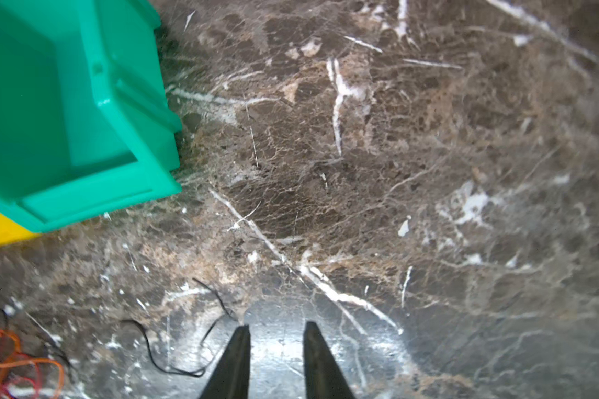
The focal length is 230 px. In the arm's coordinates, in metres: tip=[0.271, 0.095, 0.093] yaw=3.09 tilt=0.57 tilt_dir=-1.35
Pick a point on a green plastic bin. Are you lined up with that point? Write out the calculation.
Green plastic bin: at (63, 125)
Spot straight below the gripper: (293, 283)
Gap right in the image ≈ -0.202 m
Gap up in the image ≈ 0.126 m
Image right, in the arm's axes = (cos(yaw), sin(yaw)) = (cos(3.09), sin(3.09)) = (-0.999, 0.052)
Image up, in the arm's axes = (-sin(yaw), cos(yaw)) = (-0.052, -0.999)
Move = gap right * image right + gap up * image up = -0.202 * (-0.999, 0.052) + 0.126 * (-0.052, -0.999) = (0.195, -0.136) m
New position = tip + move = (0.271, 0.095) + (0.195, -0.136) = (0.466, -0.041) m
Distance to move = sqrt(0.195^2 + (-0.136)^2) = 0.238 m
Lined up (within 0.02 m)? 0.238 >= 0.02, so no
